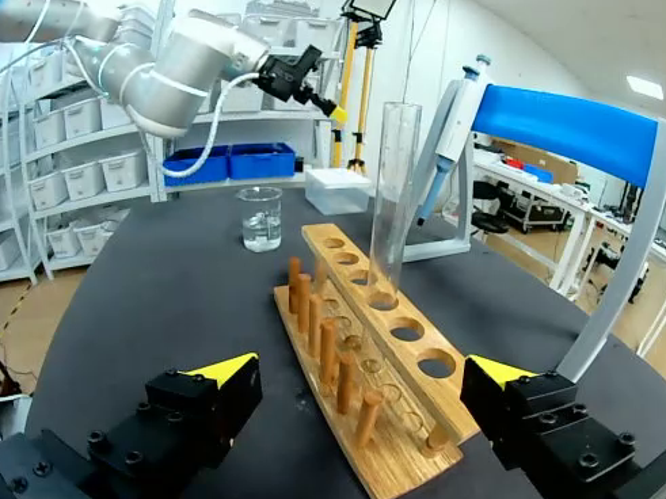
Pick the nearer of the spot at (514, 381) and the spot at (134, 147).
spot at (514, 381)
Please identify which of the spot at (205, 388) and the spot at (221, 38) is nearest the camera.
spot at (205, 388)
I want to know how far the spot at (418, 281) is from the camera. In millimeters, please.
367
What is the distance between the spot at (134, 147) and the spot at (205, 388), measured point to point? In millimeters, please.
2330
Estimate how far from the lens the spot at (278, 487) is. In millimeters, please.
136
